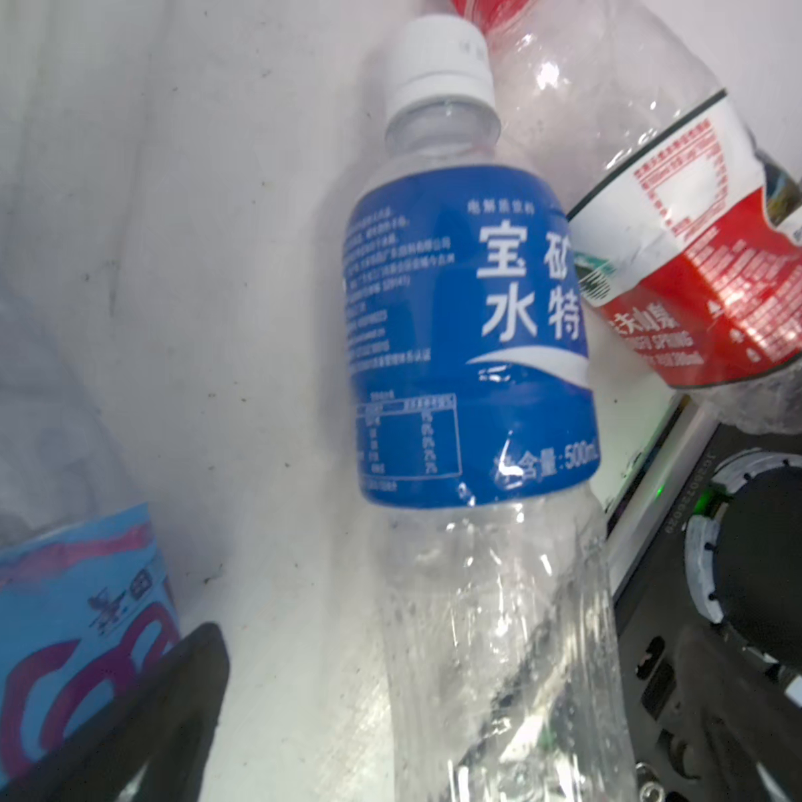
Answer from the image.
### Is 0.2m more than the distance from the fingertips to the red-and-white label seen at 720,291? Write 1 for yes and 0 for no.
1

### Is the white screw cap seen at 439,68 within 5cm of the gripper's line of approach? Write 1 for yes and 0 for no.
0

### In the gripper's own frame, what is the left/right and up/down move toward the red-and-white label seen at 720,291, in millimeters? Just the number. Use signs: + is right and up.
(69, 58)

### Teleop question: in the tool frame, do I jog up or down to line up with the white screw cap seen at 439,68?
up

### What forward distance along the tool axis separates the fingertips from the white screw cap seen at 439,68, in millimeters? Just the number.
77

